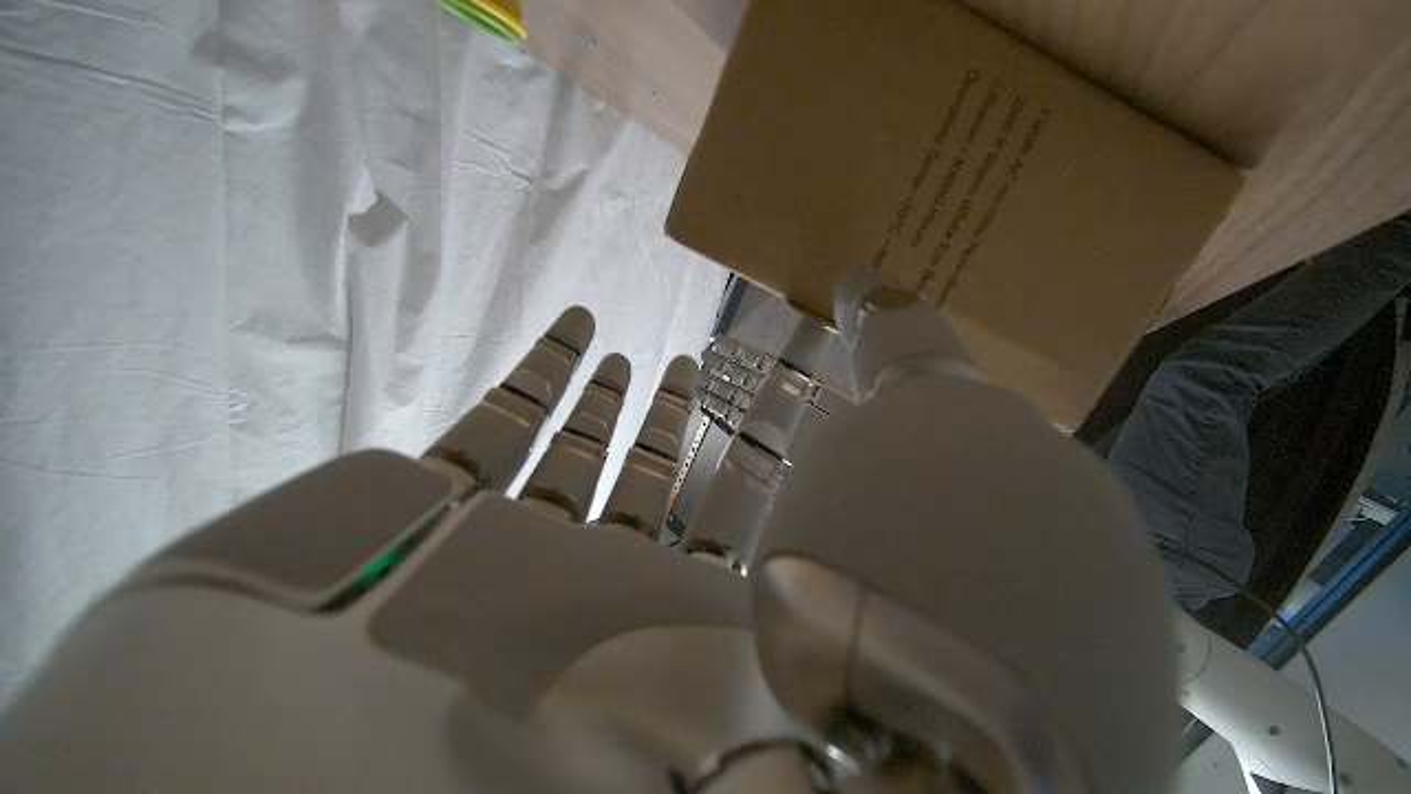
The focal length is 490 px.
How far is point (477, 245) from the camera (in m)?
0.73
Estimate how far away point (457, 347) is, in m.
0.79
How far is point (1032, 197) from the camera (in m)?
0.15
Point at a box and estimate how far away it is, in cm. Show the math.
Pixel: (909, 153)
Edge pixels: (723, 71), (1159, 309)
Span in pixels = sqrt((1159 - 723)^2 + (309 - 71)^2) = 497 px
True span ≈ 15.0 cm
Depth = focal length * true span / span in pixels = 490 * 15.0 / 497 = 14.8 cm
